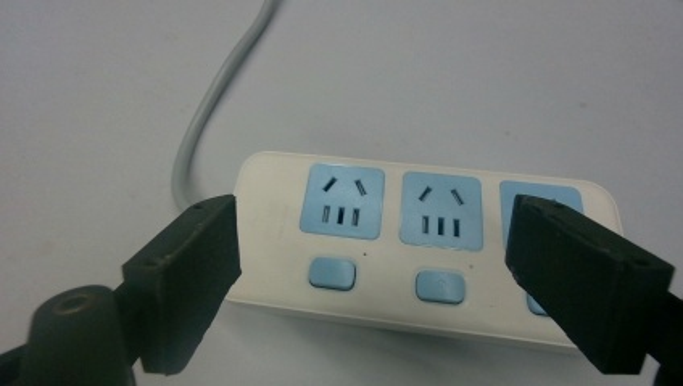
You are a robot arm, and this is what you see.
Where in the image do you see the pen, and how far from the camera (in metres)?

I don't see a pen.

What's the range from the camera to the power strip at 418,248 in metres?

approximately 0.143 m

